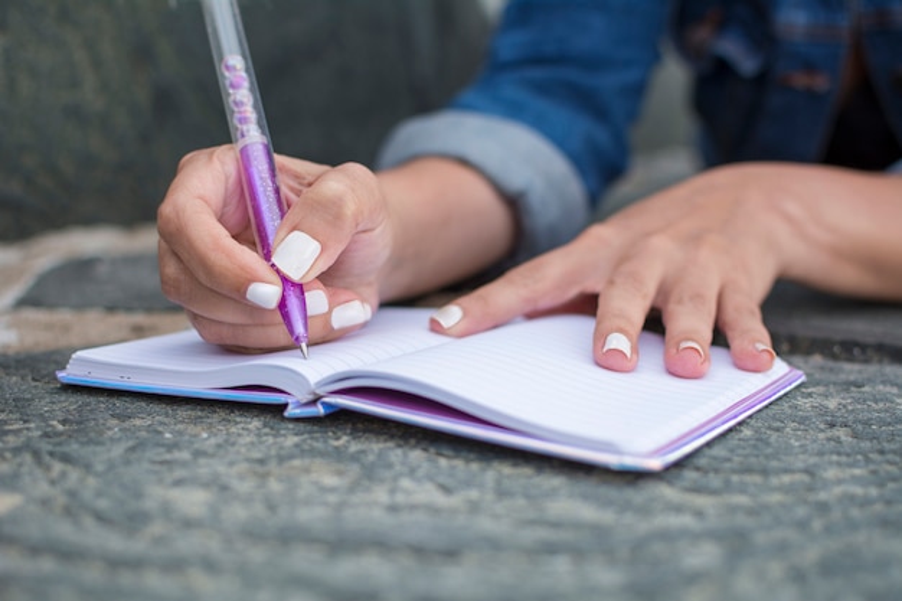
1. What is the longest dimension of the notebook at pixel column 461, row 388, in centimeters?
24.0 centimeters, roughly.
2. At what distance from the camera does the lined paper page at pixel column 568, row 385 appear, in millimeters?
Roughly 457 millimeters.
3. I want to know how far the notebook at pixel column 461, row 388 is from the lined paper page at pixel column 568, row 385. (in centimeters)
About 4.1 centimeters, straight-line.
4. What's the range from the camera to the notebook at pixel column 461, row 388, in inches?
About 17.2 inches.
